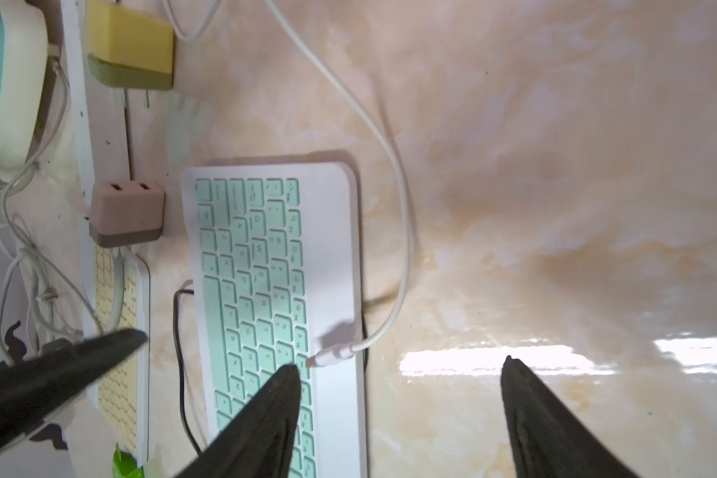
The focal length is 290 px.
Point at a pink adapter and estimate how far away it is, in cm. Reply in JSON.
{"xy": [126, 213], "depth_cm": 23.4}
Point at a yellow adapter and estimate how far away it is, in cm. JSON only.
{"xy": [128, 48], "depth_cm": 20.0}
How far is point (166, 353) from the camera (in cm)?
29.0
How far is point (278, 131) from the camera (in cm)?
18.5
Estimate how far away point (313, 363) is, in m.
0.177
